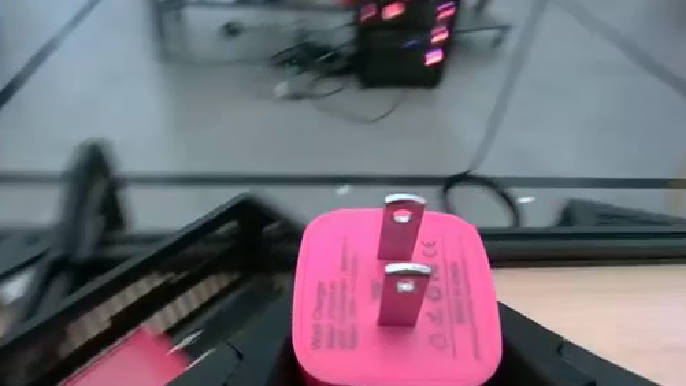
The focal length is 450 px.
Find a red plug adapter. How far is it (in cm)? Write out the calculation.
Position in the image: (396, 353)
Edge pixels: (293, 316), (497, 316)
Size in pixels = 497 - 293 = 204 px
True size: about 3.4 cm
Distance from the camera = focal length * true size / size in pixels = 450 * 3.4 / 204 = 7.5 cm
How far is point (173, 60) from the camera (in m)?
2.325
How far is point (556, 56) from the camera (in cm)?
281.4
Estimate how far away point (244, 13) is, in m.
2.883
